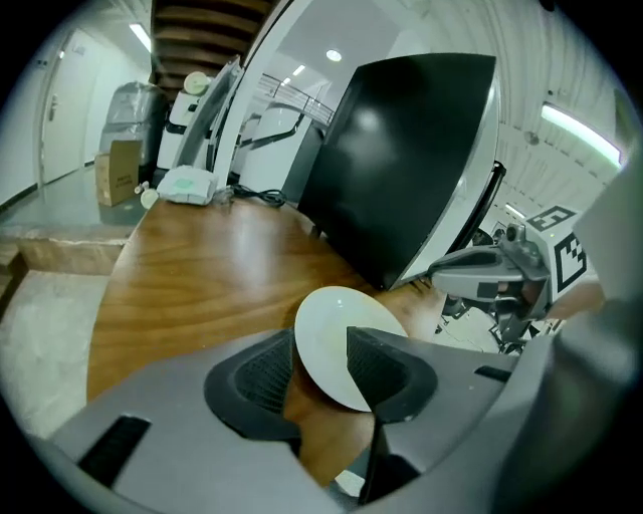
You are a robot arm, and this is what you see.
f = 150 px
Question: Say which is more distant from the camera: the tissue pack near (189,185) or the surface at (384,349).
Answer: tissue pack near (189,185)

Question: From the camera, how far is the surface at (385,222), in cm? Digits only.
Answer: 23.8

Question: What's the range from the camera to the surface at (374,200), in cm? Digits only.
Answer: 24.6

